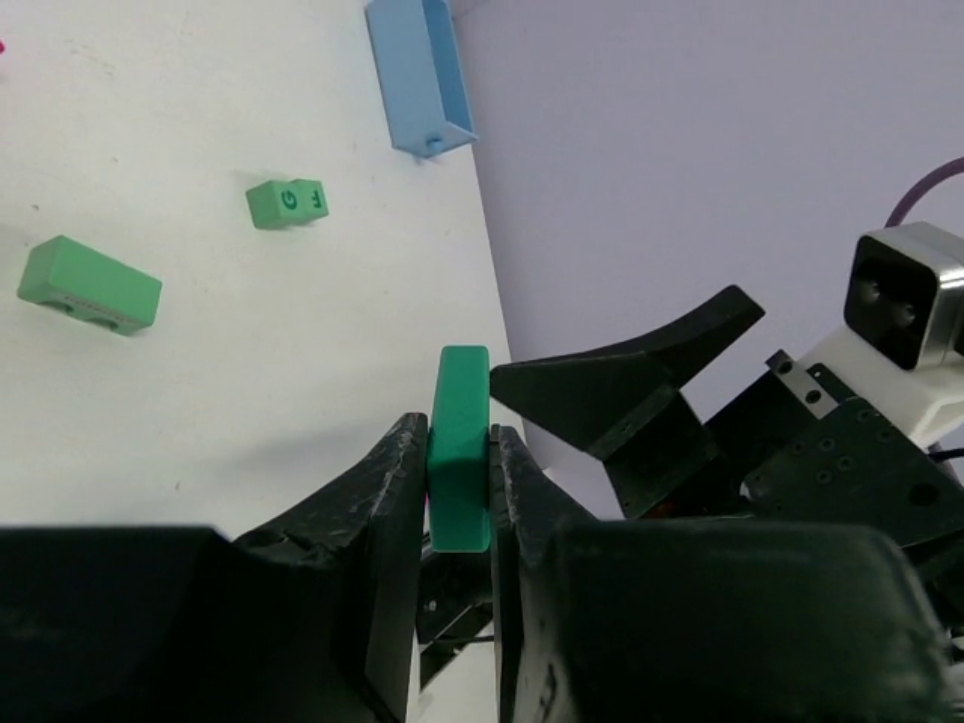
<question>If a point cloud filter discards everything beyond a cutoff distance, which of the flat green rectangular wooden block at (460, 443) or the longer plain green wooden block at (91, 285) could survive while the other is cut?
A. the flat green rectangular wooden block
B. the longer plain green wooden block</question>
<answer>A</answer>
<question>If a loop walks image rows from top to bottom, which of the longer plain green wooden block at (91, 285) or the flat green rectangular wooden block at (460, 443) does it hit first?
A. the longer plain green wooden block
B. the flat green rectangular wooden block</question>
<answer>A</answer>
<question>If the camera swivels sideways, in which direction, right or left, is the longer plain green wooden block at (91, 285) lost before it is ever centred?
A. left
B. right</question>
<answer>B</answer>
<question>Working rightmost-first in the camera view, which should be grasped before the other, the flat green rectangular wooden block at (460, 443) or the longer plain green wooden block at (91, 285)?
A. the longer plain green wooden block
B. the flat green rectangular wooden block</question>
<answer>B</answer>
